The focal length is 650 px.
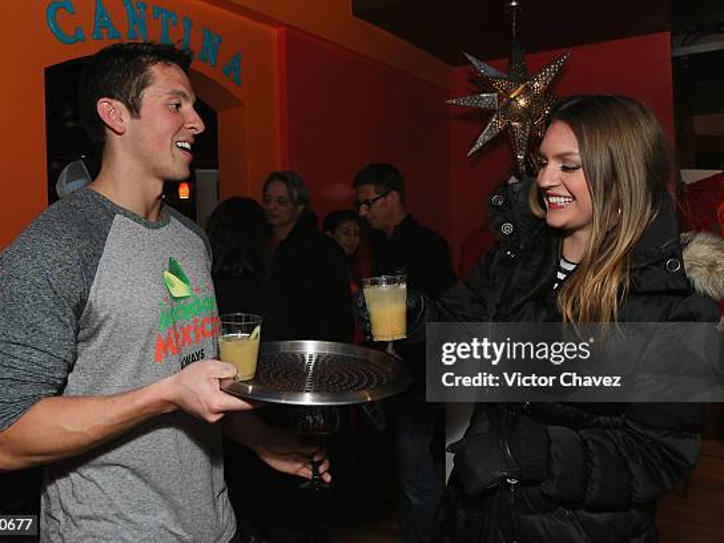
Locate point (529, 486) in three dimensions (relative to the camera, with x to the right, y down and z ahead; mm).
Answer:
(413, 532, 1620)

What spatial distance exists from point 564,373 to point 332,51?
3982 mm

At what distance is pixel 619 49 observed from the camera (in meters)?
6.09

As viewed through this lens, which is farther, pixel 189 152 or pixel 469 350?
pixel 469 350

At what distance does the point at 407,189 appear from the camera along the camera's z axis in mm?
6214

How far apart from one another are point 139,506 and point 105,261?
0.49 m

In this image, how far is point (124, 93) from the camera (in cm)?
147

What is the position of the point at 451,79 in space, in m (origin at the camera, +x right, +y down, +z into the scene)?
(0.96, -2.05, 6.96)

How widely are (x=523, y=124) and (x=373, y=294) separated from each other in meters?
4.67

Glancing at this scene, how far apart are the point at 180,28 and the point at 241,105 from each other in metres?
0.71

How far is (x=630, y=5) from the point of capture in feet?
17.0

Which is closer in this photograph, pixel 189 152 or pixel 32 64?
pixel 189 152

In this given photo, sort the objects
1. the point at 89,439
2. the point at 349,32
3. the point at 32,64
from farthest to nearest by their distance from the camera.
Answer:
the point at 349,32
the point at 32,64
the point at 89,439

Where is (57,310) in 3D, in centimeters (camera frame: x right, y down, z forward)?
(-55, 7, 117)

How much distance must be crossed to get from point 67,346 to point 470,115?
618 cm

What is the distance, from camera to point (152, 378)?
1323 millimetres

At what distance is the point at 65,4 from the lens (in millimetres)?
3074

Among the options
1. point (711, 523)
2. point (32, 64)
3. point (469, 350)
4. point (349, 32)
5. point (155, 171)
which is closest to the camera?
point (155, 171)

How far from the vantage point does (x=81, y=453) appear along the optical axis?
1202 millimetres

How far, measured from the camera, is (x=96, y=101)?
1473 millimetres

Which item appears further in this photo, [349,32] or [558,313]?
[349,32]

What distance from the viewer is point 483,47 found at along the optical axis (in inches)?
243

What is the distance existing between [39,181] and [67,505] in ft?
6.93
